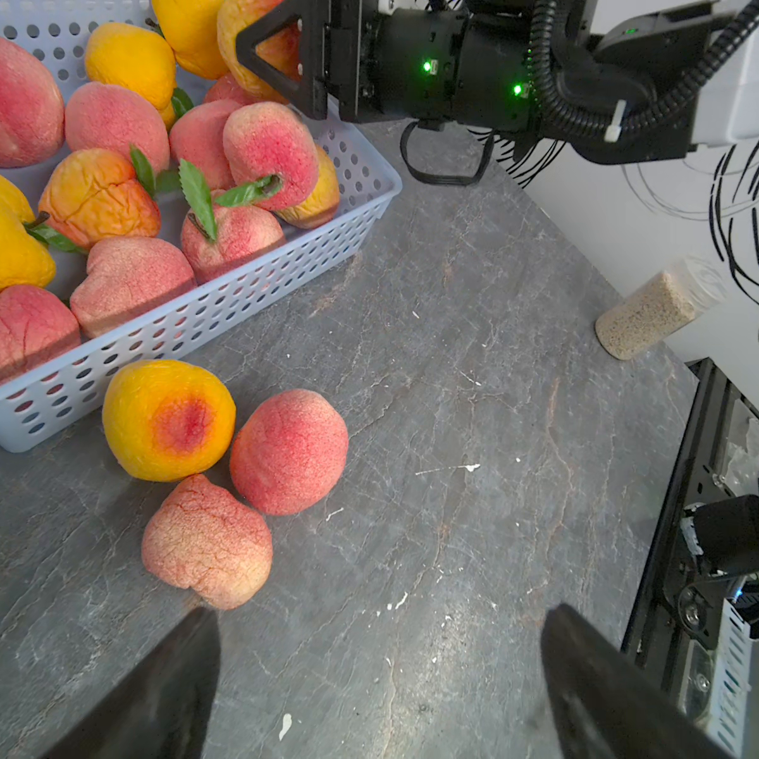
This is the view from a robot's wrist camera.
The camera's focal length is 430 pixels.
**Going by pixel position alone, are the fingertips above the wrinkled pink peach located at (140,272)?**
no

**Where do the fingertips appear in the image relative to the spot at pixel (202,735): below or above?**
above

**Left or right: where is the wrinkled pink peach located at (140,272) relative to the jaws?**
left

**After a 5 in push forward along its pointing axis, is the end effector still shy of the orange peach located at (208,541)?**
no

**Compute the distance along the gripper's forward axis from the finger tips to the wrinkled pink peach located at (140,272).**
7.4 in

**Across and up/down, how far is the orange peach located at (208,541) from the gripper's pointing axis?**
3.4 in to the left, 3.0 in down

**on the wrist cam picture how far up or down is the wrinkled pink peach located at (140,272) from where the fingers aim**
1.1 in up

